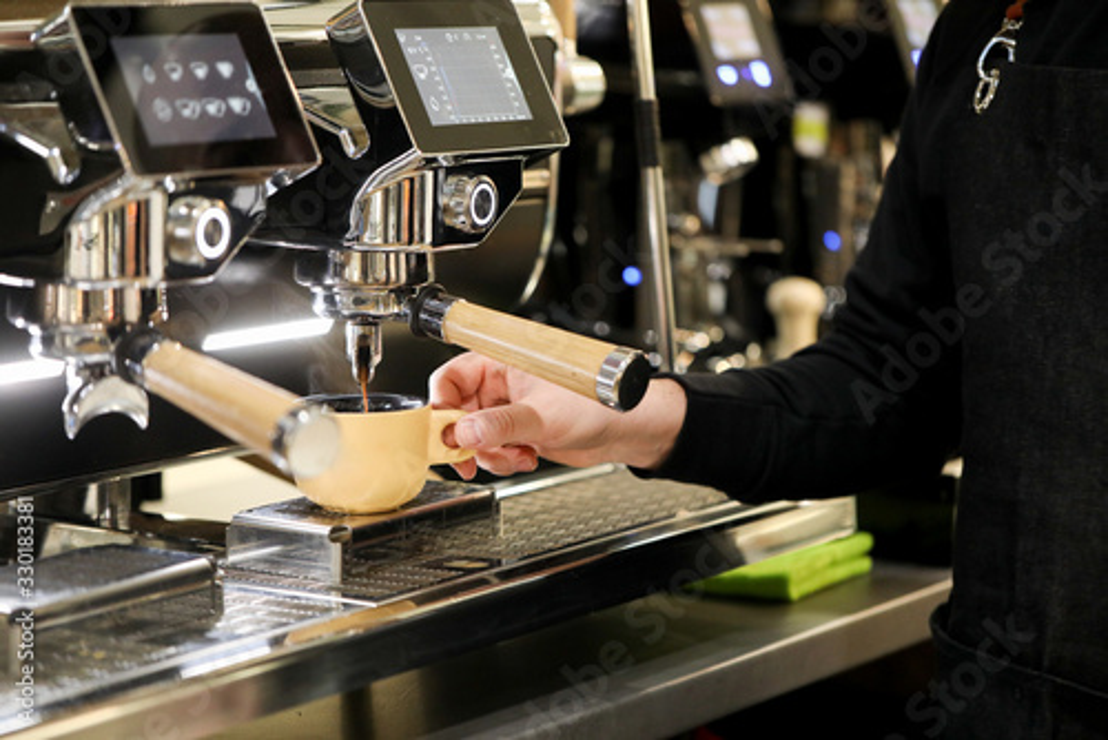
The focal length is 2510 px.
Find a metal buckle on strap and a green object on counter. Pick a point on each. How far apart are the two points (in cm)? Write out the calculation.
Metal buckle on strap: pixel (993, 74), depth ≈ 177.0 cm
Green object on counter: pixel (796, 570), depth ≈ 185.6 cm
Gap across the image ≈ 38.0 cm
Depth gap = 185.6 − 177.0 = 8.6 cm
Total distance = √(gap across the image² + depth gap²) = √(38.0² + 8.6²) = 39.0 cm
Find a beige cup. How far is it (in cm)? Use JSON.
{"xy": [382, 453], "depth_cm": 157.3}
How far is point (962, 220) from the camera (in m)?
1.781
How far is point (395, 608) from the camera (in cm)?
152.0
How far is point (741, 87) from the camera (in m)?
2.460
